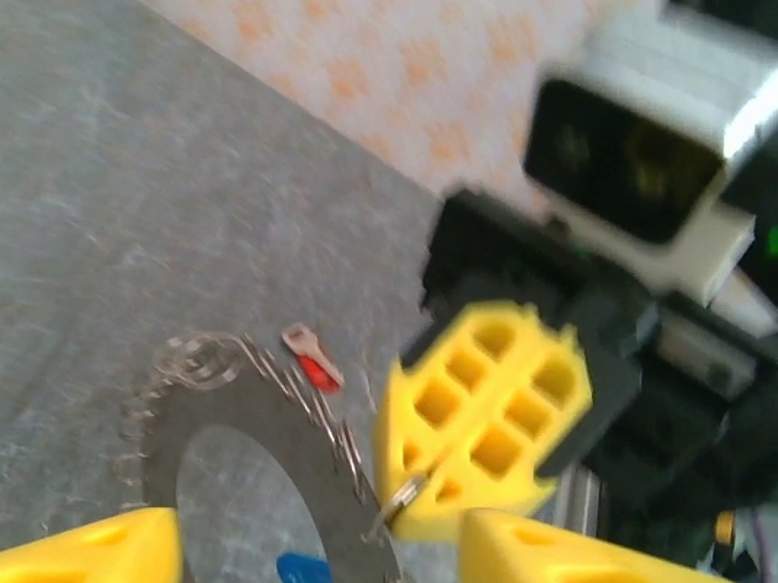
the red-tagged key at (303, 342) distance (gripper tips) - 30 centimetres
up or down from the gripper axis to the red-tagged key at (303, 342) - down
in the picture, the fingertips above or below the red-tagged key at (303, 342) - below
